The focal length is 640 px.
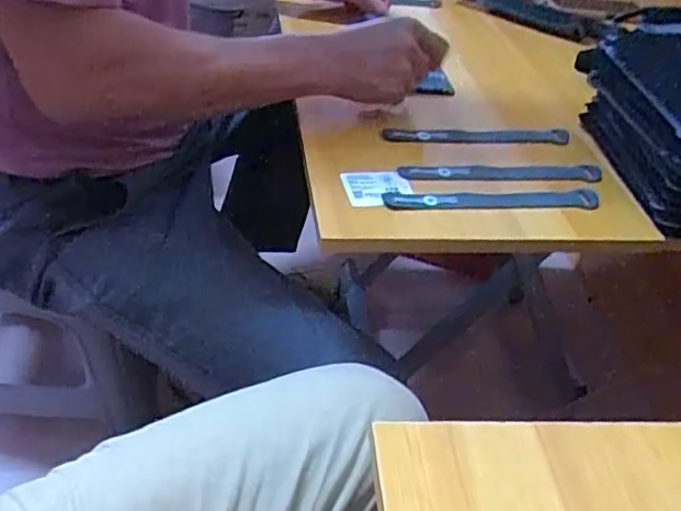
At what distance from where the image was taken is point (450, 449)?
36.5 centimetres

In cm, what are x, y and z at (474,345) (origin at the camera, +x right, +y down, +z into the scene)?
(18.8, 12.7, 90.7)

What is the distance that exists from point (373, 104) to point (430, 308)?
54.5cm

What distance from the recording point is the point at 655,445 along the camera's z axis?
0.386 m

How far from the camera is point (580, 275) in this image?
0.844 metres

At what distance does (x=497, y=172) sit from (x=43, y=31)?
0.399 m

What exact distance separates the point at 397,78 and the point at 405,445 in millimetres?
424

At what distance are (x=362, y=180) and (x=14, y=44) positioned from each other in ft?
0.964

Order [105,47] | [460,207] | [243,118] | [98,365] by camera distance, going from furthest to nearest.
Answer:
[98,365], [243,118], [460,207], [105,47]

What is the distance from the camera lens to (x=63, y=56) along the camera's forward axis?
0.498m

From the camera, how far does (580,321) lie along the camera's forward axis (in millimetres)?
875

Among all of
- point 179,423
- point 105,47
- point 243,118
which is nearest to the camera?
point 179,423

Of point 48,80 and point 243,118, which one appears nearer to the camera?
point 48,80

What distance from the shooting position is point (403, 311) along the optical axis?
115.2 centimetres

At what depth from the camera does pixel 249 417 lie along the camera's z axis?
0.438m

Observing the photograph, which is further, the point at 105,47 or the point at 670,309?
the point at 670,309

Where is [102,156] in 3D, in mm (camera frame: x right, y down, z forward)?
(-231, -96, 625)

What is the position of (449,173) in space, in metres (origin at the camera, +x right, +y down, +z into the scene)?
(0.101, -0.076, 0.602)

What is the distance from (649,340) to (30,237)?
770mm

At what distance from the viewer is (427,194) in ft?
1.877

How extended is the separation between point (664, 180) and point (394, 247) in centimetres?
24.4

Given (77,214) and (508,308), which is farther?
(508,308)

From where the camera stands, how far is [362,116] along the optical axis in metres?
0.703
